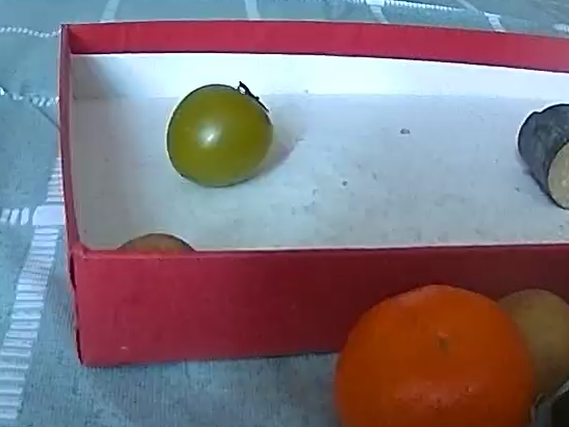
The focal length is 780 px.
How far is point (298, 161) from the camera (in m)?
0.287
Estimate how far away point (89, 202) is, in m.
0.254
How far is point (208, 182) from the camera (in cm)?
25.8
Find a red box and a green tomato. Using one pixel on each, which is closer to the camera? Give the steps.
Red box: pixel (332, 83), depth: about 34.5 cm
Green tomato: pixel (217, 130), depth: about 24.9 cm
Comparison: 24.9 < 34.5
Closer to the camera: green tomato
